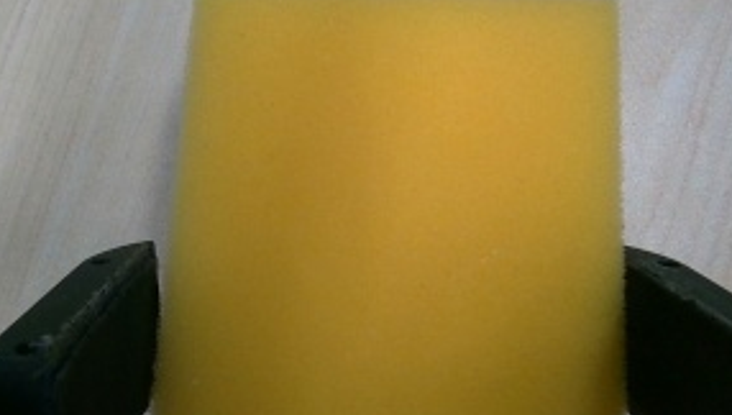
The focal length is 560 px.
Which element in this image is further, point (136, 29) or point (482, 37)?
point (136, 29)

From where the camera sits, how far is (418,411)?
0.079 metres

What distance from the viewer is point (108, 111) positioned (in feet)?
0.400

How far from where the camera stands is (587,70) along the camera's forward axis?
92 mm

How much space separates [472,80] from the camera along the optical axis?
0.296 ft

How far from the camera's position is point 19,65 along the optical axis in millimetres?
123

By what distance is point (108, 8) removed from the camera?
12.7 cm

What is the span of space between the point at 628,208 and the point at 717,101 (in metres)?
0.033

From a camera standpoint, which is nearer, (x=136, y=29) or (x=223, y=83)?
(x=223, y=83)

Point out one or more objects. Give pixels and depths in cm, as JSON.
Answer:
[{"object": "sponge", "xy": [397, 252], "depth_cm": 8.4}]

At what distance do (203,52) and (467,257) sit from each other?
0.053m

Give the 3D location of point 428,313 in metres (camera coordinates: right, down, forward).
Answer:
(0.009, 0.016, 0.083)

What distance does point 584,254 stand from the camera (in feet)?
0.272

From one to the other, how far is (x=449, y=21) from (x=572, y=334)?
0.171 ft

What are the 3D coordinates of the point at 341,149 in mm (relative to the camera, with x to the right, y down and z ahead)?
(-4, -9, 87)

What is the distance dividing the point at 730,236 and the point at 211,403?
11.2 cm

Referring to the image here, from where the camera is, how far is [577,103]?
0.298 feet
